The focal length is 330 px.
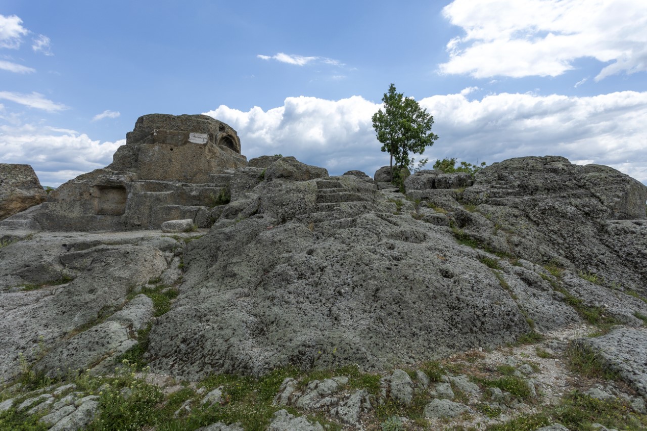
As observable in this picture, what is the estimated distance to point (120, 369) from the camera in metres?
5.28

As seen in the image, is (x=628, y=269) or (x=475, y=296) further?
(x=628, y=269)

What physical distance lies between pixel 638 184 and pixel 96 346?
14996 mm

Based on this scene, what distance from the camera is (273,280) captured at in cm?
691

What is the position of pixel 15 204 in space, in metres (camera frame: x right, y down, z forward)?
(-13.82, -0.48, 14.61)

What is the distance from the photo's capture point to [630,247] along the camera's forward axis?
8375 mm

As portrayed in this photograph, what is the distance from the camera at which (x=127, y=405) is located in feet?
13.9

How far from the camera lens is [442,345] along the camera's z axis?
17.4ft

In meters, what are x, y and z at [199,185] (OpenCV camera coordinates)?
(-6.08, -1.49, 15.95)

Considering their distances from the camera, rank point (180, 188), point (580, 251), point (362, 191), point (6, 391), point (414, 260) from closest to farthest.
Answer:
point (6, 391) < point (414, 260) < point (580, 251) < point (362, 191) < point (180, 188)

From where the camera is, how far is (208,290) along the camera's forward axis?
23.6 ft

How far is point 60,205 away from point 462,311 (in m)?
16.4

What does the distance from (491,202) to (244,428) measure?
10024 mm

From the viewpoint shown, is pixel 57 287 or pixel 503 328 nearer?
pixel 503 328

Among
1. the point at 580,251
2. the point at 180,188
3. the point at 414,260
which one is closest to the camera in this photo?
the point at 414,260

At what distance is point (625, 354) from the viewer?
4.80 meters

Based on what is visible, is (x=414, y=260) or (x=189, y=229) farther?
(x=189, y=229)

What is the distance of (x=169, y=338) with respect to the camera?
19.1 ft

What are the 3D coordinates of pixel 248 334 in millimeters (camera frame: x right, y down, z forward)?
(-1296, 2064, 5660)

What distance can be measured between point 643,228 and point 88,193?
784 inches

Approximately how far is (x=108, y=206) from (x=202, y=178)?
4.38m

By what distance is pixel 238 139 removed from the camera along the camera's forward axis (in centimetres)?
2661

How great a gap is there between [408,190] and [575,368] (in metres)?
9.80
